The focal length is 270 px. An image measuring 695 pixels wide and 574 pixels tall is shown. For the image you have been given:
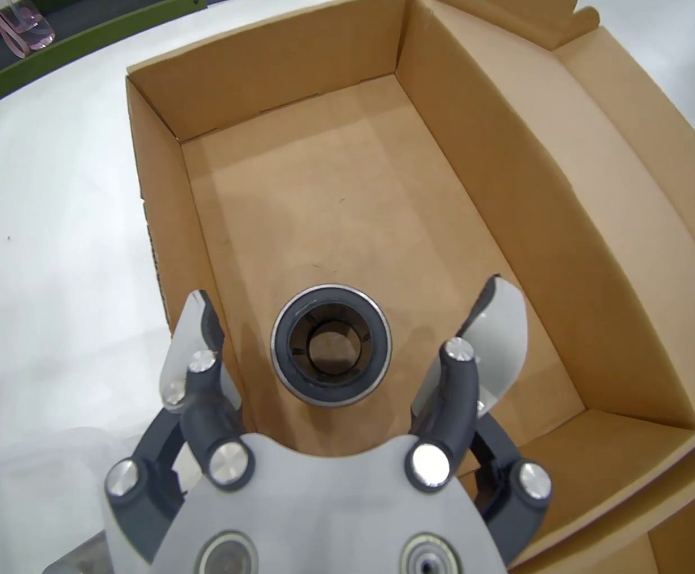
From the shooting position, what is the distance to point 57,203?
213 mm

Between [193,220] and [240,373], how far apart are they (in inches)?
4.42

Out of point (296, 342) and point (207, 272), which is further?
point (207, 272)

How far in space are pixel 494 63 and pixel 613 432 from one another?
232mm

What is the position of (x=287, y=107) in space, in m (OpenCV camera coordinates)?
(-0.053, -0.156, 0.225)

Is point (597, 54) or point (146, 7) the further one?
point (146, 7)

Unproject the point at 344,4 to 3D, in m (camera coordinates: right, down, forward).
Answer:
(-0.002, -0.196, 0.171)

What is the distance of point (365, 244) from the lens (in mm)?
195

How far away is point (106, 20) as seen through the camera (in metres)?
0.528

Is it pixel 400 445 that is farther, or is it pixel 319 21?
pixel 319 21

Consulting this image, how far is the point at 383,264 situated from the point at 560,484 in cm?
15.0

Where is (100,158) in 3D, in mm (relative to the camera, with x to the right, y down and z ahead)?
(-222, -115, 223)

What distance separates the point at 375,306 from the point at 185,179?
186mm

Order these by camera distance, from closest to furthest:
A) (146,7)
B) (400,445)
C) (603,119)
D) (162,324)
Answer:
(400,445), (162,324), (603,119), (146,7)

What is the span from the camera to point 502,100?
149mm

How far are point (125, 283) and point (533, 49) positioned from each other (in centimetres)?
40.6

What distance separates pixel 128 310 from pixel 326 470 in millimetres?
206

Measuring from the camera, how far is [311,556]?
0.151 feet

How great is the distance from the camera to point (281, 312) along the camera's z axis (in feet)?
0.376

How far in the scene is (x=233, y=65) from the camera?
0.180 m

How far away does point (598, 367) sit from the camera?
0.150 m

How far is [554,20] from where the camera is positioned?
228mm

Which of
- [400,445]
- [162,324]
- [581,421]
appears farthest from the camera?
[162,324]
